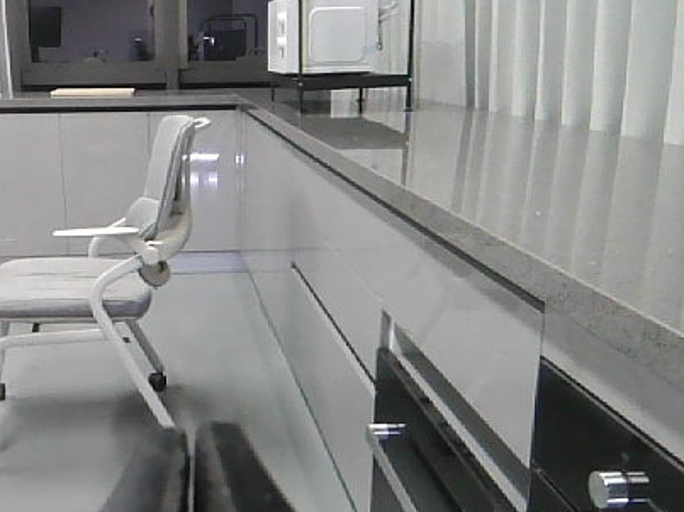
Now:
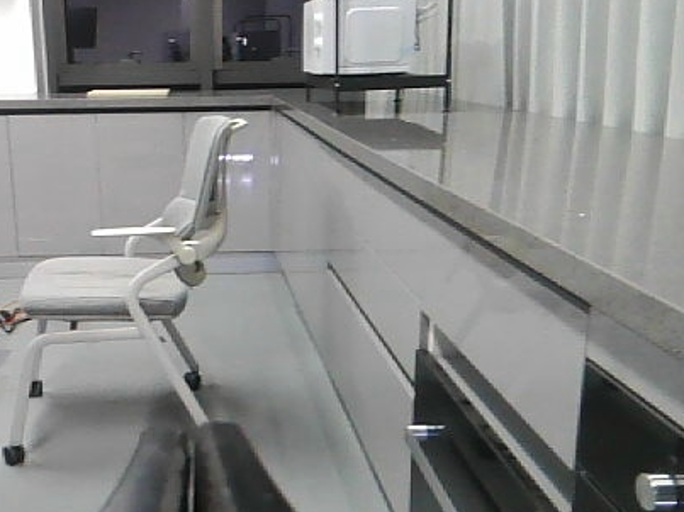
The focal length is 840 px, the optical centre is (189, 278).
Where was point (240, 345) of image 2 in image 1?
[206, 345]
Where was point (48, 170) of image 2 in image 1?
[12, 170]
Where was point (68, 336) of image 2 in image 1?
[31, 338]
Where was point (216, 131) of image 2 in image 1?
[179, 130]
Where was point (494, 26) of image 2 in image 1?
[455, 26]
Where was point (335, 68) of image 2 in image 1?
[298, 67]
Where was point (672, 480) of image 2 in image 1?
[624, 478]
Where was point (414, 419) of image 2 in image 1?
[375, 418]
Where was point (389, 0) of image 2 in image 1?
[352, 0]
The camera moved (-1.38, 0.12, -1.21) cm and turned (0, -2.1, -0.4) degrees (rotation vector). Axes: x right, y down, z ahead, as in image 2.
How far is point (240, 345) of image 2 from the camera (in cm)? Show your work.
In image 1: (206, 345)
Lens distortion: small
Corrected for the turn = (206, 345) rotated by (0, 2.1, 0.4) degrees = (236, 345)
Parallax in x = 236 - 240 = -4 px, too small to triangulate
Depth ~ 303.2 cm
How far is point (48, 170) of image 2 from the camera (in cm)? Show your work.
In image 1: (12, 170)
Lens distortion: small
Corrected for the turn = (12, 170) rotated by (0, 2.1, 0.4) degrees = (45, 170)
Parallax in x = 45 - 48 = -3 px, too small to triangulate
Depth ~ 389.8 cm
